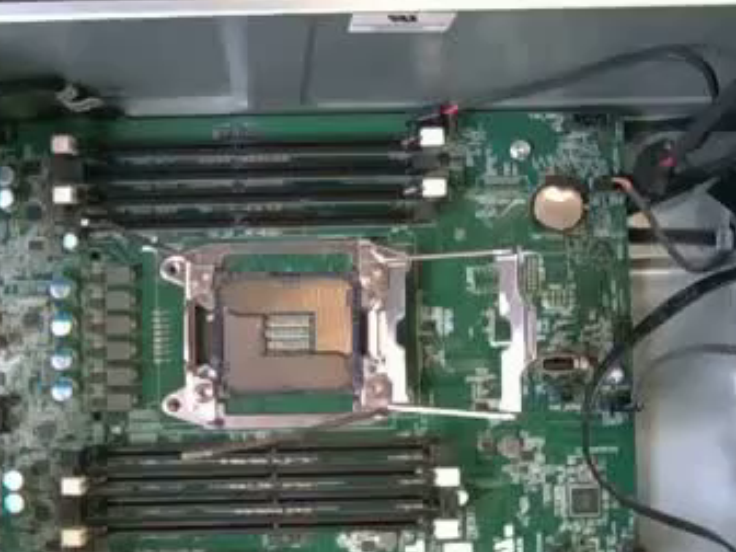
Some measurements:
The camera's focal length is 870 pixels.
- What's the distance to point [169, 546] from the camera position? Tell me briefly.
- Around 34.8 centimetres.
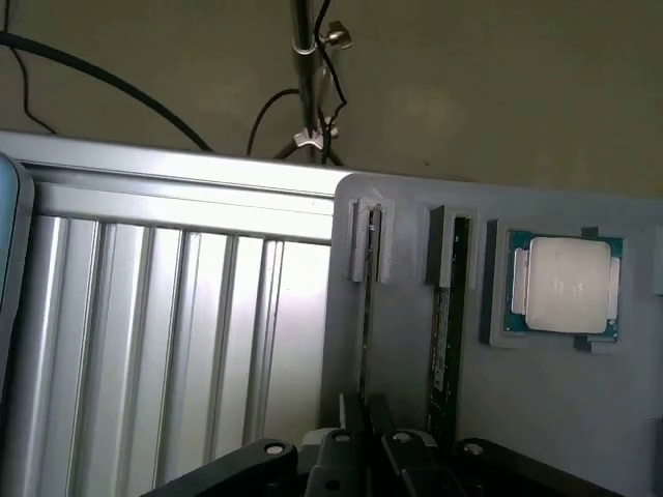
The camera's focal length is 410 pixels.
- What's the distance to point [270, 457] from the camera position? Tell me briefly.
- Around 9.8 centimetres.
